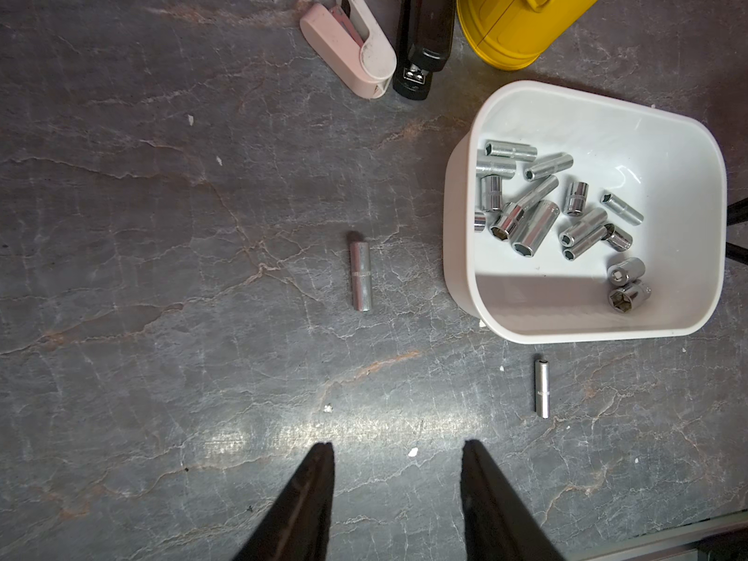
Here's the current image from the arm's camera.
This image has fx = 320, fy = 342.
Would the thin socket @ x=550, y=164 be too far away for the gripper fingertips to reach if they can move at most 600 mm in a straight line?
no
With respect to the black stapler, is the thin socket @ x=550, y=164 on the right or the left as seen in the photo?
right
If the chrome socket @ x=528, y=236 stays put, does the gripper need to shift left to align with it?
no
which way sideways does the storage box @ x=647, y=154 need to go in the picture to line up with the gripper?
left
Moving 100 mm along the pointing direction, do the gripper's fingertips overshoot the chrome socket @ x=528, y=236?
no
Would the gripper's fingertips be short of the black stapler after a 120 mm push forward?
yes
